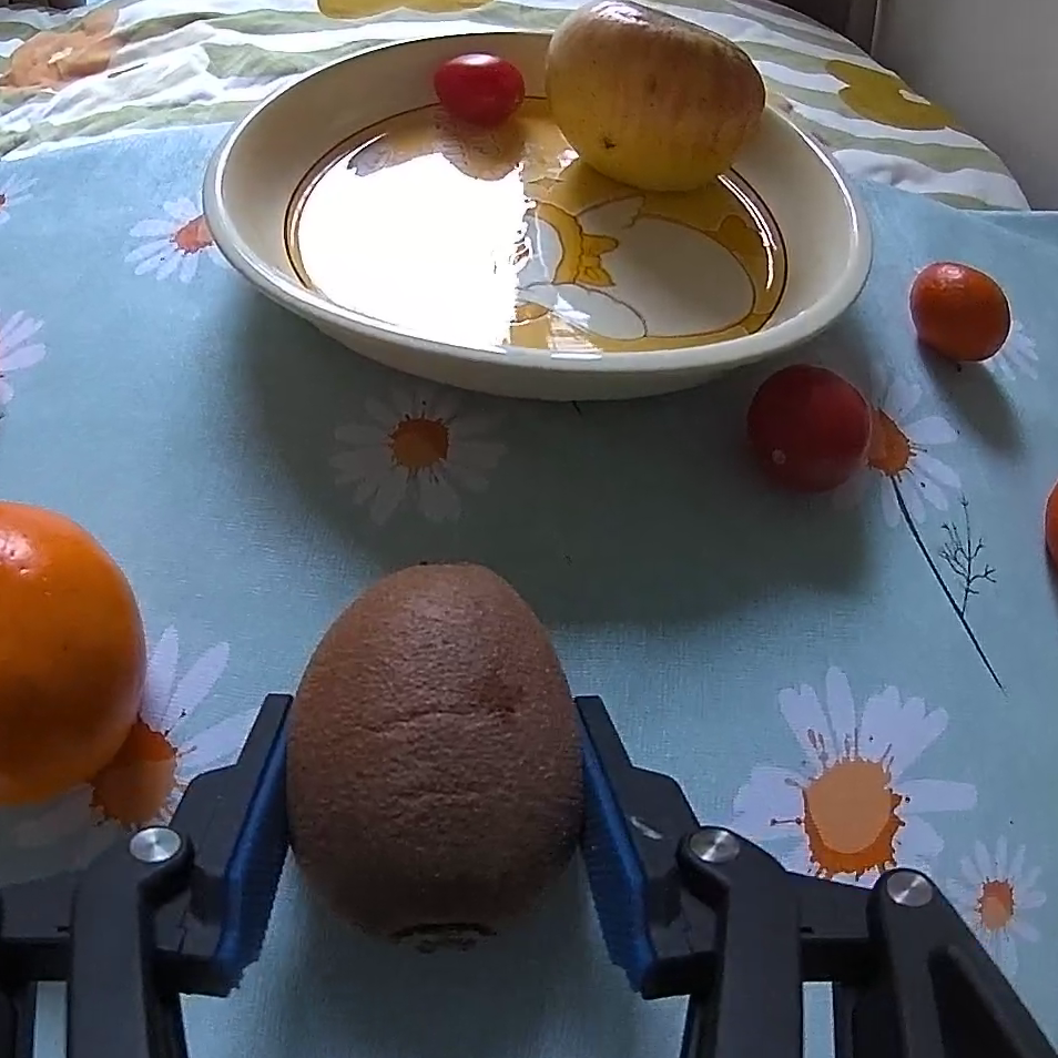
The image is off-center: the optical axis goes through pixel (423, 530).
<question>The camera defines the axes x right, y down, z forward. What's the position of the brown kiwi relative to it in centimetres?</question>
<answer>[0.1, 2.6, 9.2]</answer>
